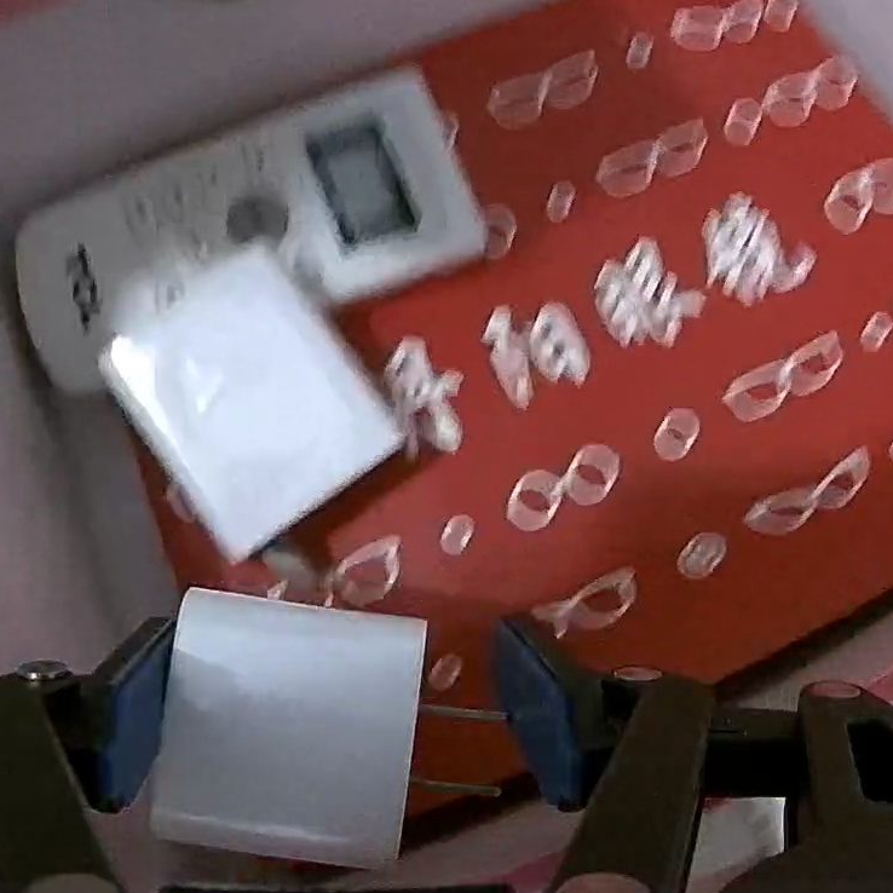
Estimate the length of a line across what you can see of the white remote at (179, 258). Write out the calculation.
True span ≈ 12.3 cm
Opposite edges: (25, 316), (454, 156)
Span in pixels = √((454 - 25)² + (316 - 156)²) = 458 px
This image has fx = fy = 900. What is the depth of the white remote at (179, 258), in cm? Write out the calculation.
Distance from the camera = focal length × true span / span in pixels = 900 × 12.3 / 458 = 24.2 cm
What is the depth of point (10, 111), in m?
0.206
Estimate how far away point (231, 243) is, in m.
0.231
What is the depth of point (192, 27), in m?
0.207
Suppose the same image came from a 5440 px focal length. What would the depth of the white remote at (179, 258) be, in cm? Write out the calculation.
Distance from the camera = focal length × true span / span in pixels = 5440 × 12.3 / 458 = 146.1 cm
